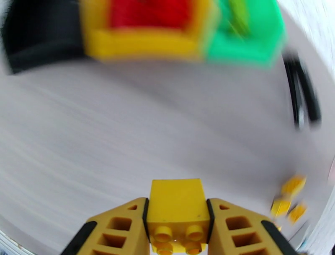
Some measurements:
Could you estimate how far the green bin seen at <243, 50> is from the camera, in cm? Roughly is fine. 20 cm.
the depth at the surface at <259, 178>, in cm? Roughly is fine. 28 cm.
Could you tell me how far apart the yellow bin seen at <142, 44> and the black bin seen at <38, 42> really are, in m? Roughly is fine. 0.15 m.
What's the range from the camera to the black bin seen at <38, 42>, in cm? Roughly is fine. 16 cm.
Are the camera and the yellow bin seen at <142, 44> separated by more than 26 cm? Nope.
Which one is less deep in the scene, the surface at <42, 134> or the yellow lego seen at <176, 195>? The yellow lego seen at <176, 195>.
